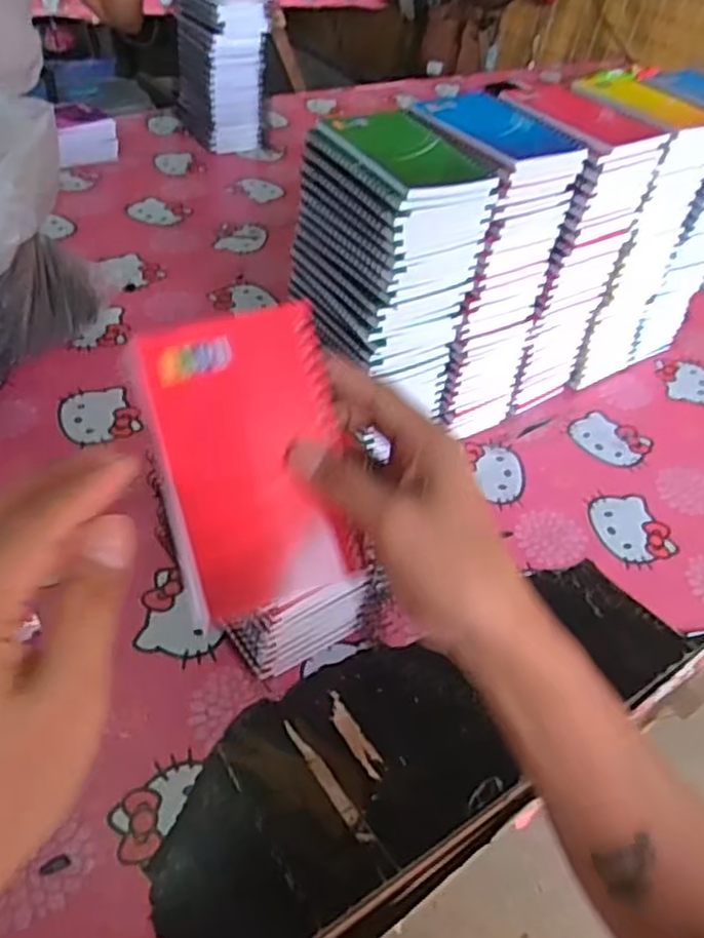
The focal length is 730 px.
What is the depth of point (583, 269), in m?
0.669
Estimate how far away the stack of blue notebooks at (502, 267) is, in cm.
68.1
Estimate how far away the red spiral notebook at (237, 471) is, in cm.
33.4
